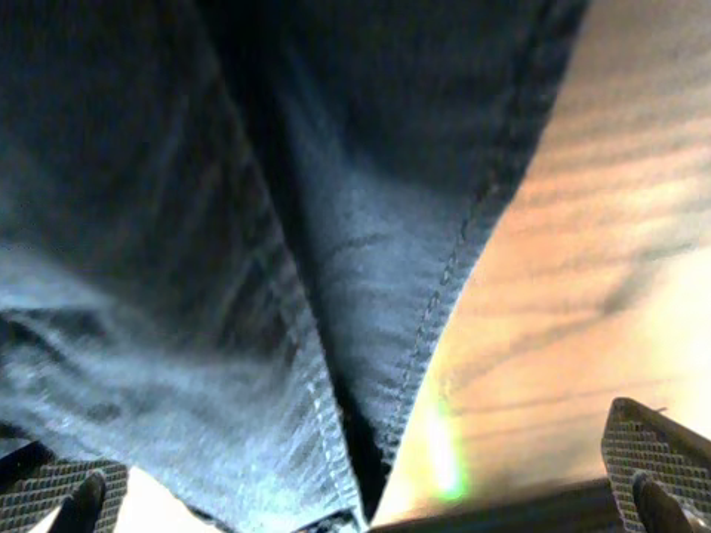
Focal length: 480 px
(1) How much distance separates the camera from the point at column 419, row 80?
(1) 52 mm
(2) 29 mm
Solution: (1) 52 mm
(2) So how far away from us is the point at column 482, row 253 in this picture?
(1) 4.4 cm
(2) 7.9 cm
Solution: (2) 7.9 cm
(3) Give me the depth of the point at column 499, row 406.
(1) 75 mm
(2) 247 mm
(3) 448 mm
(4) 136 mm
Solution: (4) 136 mm
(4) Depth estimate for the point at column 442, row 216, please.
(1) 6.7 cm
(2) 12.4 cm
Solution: (1) 6.7 cm
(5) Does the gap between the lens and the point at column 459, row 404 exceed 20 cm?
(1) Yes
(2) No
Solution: (2) No
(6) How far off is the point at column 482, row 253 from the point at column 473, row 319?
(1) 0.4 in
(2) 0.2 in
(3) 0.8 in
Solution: (3) 0.8 in
